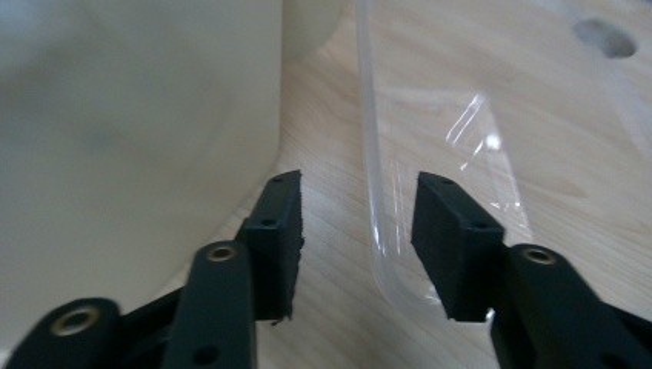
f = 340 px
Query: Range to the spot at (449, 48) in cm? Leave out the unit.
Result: 25.8
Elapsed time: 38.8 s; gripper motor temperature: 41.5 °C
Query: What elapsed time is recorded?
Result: 38.8 s
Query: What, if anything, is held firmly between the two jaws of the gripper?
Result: Nothing is firmly held
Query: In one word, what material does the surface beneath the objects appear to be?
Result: Wood
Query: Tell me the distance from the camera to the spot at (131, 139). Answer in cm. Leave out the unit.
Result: 9.7
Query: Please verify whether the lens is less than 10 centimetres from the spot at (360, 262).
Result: nope
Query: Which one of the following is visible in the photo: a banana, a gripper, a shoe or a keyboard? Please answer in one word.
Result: Gripper
